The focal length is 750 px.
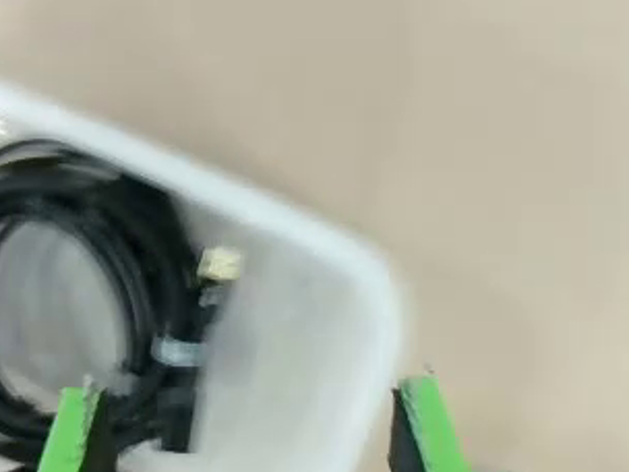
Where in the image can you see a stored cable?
[42,286]

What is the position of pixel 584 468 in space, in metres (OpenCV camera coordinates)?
(0.157, 0.133, 0.399)

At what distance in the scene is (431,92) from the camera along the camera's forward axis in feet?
1.257

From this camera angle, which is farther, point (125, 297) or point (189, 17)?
point (189, 17)

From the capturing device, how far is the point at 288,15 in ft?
1.261

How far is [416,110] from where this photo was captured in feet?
1.263

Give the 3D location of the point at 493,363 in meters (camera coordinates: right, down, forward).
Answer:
(0.098, 0.069, 0.396)

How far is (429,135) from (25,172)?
0.677ft

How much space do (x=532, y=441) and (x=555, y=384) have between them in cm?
3.5

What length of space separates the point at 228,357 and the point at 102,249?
0.098m

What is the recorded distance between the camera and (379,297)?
0.286 meters

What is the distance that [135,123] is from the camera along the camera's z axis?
397mm

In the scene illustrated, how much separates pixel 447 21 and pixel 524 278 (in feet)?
0.462

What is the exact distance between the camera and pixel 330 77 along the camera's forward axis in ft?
1.268

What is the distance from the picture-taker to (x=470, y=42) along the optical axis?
378 millimetres

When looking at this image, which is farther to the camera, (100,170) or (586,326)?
(586,326)

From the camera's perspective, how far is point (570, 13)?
0.372 m

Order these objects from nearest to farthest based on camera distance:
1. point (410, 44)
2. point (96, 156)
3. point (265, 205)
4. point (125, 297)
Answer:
point (265, 205) < point (96, 156) < point (125, 297) < point (410, 44)
